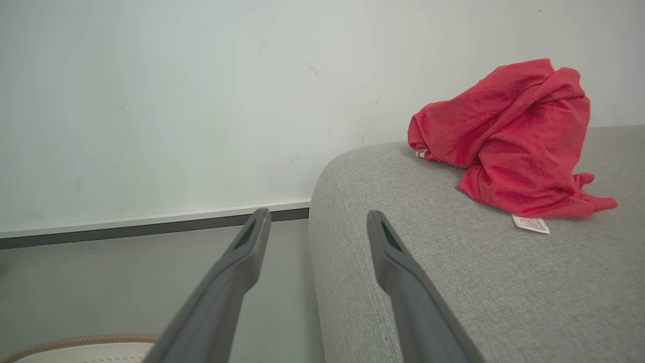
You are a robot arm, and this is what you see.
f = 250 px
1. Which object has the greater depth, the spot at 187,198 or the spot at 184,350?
The spot at 187,198
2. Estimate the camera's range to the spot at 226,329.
67 mm
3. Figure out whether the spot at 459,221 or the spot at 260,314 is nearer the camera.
The spot at 459,221
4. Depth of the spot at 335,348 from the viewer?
237 mm
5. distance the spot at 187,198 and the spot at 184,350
729 mm
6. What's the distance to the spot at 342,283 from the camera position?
253 mm
